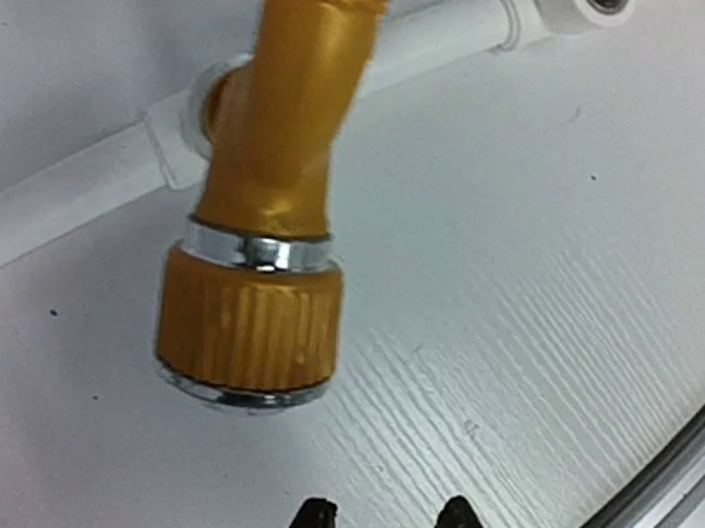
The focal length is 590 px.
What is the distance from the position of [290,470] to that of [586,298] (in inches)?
5.56

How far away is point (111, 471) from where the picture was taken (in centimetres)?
20.9

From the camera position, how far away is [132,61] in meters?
0.230

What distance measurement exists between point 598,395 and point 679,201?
0.102 m

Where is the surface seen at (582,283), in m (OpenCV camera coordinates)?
(0.099, 0.009, 0.240)

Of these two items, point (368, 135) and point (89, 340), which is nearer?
point (89, 340)

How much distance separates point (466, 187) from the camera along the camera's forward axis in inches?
9.43

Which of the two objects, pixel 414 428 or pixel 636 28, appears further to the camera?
pixel 636 28

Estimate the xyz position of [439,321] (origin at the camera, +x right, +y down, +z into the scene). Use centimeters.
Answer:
(3.4, 2.3, 23.1)

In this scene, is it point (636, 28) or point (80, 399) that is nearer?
point (80, 399)

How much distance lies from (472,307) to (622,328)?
71 millimetres

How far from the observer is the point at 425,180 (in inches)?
9.36

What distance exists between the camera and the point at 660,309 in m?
0.243

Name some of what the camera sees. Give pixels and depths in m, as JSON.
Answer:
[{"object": "table", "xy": [581, 264], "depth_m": 0.241}, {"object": "gold faucet", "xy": [269, 194], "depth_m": 0.103}]

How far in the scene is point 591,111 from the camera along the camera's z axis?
25.1cm

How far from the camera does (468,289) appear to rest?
23.4cm

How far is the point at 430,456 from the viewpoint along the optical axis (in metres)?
0.224

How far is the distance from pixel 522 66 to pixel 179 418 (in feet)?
0.687
